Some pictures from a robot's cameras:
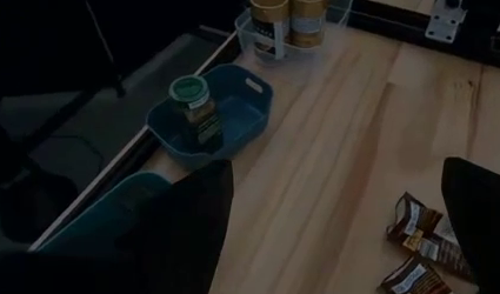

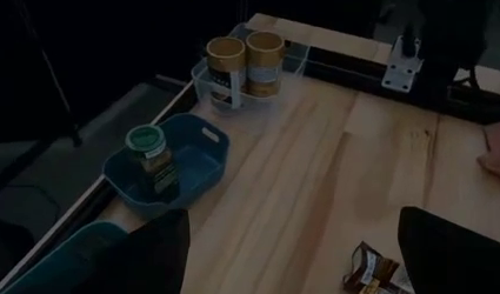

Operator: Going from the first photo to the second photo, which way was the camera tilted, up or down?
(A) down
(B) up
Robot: B
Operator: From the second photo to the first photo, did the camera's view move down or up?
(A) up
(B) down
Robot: B
